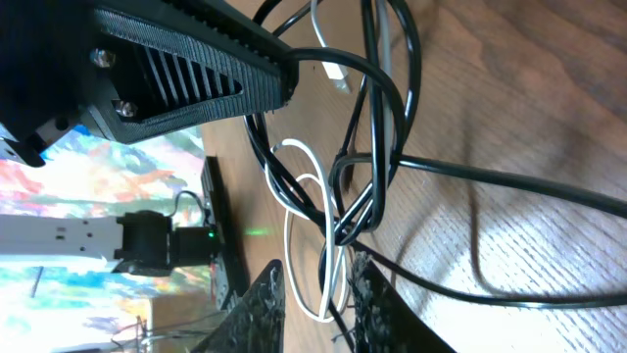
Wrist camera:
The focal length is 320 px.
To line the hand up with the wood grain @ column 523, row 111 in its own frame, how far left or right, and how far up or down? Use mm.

Right by 103 mm, then up by 36 mm

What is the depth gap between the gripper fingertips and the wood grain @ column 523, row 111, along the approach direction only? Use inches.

Around 3.2 in

